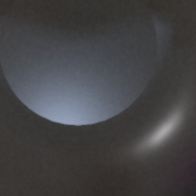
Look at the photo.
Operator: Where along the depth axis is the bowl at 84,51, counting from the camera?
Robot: 252 millimeters
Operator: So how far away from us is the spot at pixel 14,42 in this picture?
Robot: 250 millimeters
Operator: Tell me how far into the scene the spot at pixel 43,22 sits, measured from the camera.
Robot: 249 millimeters
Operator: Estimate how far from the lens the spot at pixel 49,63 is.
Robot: 252 millimeters
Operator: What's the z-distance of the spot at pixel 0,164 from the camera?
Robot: 248 millimeters
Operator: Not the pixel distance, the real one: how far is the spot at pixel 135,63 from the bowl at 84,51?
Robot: 25 millimeters
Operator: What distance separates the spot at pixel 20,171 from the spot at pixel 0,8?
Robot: 79 millimeters
